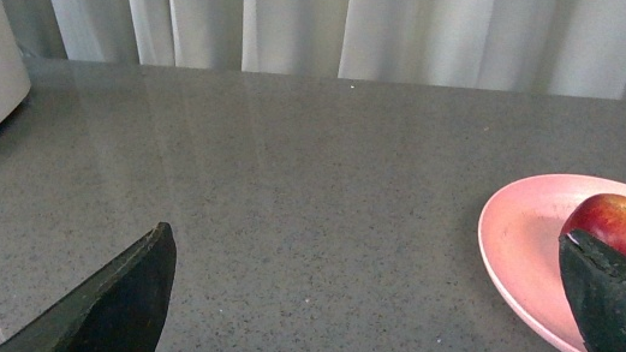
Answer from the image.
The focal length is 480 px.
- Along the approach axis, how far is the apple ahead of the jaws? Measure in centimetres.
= 20.1
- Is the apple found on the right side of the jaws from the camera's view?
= Yes
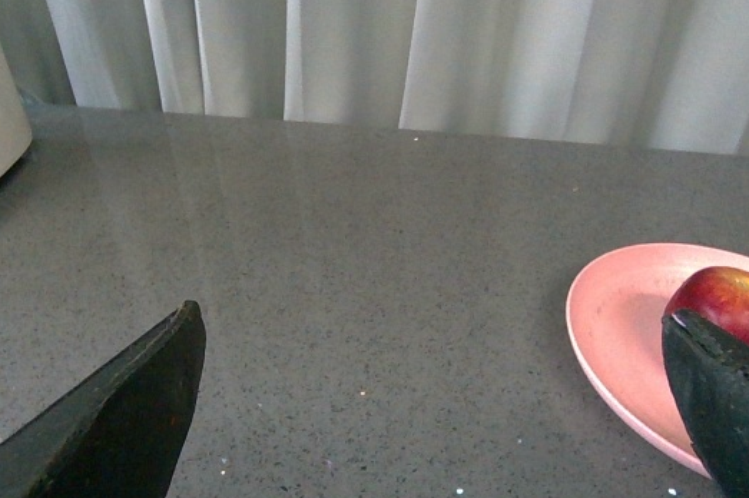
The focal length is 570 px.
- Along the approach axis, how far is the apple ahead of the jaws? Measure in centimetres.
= 19.9
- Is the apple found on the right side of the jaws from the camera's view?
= Yes
